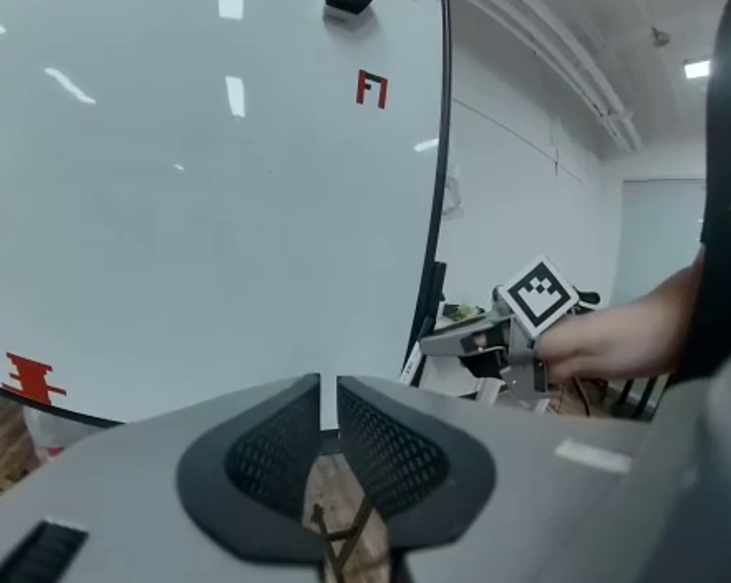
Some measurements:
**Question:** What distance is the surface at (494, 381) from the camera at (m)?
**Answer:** approx. 1.139 m

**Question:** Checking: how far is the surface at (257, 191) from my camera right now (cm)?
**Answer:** approx. 27.5 cm

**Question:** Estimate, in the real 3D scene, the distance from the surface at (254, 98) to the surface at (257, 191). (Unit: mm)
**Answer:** approx. 126 mm

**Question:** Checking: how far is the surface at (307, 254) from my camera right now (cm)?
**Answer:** approx. 32.6 cm

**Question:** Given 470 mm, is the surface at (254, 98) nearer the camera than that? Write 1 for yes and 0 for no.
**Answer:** 1

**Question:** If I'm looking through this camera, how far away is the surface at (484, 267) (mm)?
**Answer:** approx. 1797 mm

